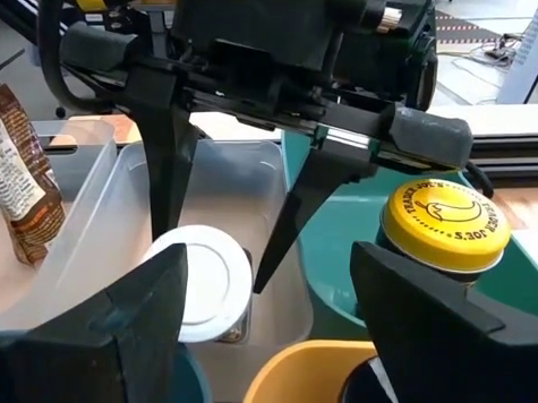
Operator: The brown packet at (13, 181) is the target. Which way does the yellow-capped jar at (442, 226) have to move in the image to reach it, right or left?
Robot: left
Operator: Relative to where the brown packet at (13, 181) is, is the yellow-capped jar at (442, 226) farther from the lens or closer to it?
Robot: closer
